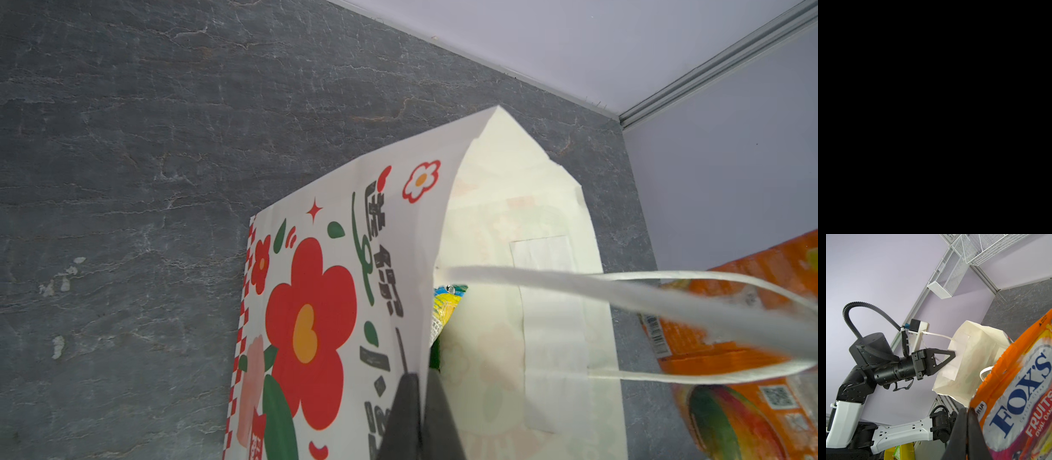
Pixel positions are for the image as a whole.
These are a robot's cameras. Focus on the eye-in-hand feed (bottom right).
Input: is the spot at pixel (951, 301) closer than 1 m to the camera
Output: yes
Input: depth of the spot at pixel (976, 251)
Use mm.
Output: 588 mm
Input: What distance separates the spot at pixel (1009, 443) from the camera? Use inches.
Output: 3.7 in
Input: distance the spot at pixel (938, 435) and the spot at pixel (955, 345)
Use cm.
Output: 33.6 cm
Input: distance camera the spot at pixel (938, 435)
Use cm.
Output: 48.9 cm
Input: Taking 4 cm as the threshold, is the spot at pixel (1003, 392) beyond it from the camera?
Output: yes
